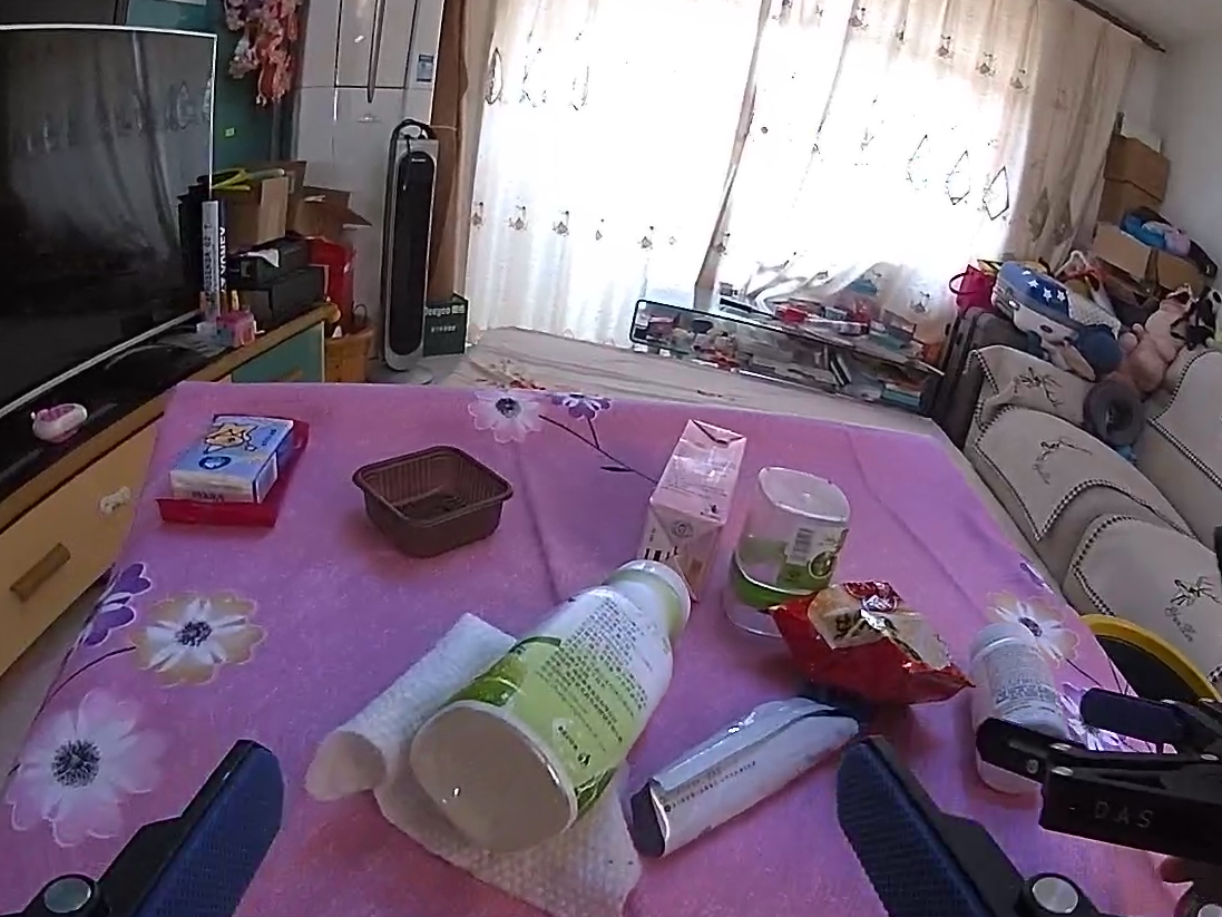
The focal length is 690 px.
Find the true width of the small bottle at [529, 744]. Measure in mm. Best guess: 47 millimeters.
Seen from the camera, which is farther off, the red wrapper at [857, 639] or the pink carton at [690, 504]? That would be the pink carton.
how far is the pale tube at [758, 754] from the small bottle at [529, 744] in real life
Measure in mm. It's about 104 millimeters.
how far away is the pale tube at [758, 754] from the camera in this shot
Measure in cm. I'd say 23.8 centimeters.
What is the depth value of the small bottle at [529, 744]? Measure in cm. It's about 17.8 centimeters away.
